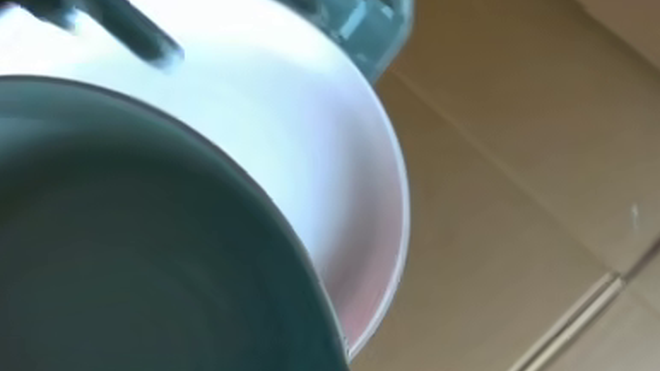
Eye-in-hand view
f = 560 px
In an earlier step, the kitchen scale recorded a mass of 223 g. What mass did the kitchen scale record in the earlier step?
223 g
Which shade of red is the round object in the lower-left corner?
Teal
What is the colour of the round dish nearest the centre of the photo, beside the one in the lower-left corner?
The dish is white.
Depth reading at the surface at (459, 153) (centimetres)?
65.5 cm.
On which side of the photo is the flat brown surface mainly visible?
The brown surface is mainly visible on the right side.
